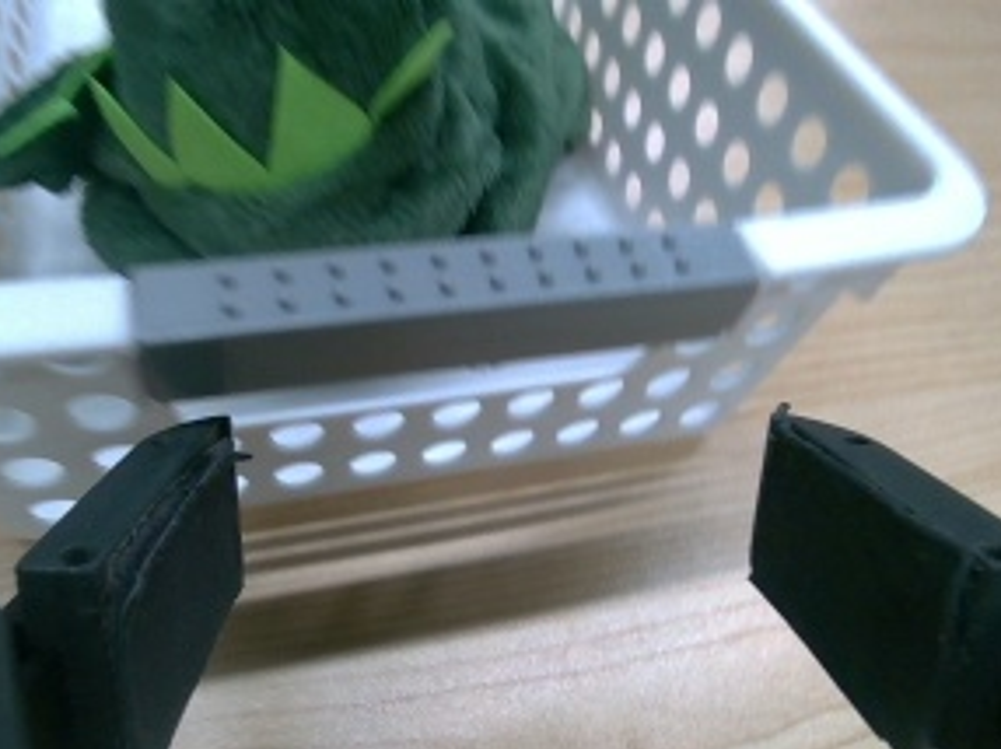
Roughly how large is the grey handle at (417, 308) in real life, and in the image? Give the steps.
True size ~ 8.3 cm
Endpoints: (138, 336), (758, 274)
Apparent size = sqrt((758 - 138)**2 + (336 - 274)**2) = 623 px
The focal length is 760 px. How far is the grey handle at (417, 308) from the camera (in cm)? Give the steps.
Distance from the camera = focal length * true size / apparent size = 760 * 8.3 / 623 = 10.1 cm
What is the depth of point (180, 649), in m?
0.08
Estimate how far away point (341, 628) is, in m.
0.15
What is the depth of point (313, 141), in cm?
13.2
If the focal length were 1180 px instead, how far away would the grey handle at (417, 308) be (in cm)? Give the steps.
Distance from the camera = focal length * true size / apparent size = 1180 * 8.3 / 623 = 15.7 cm
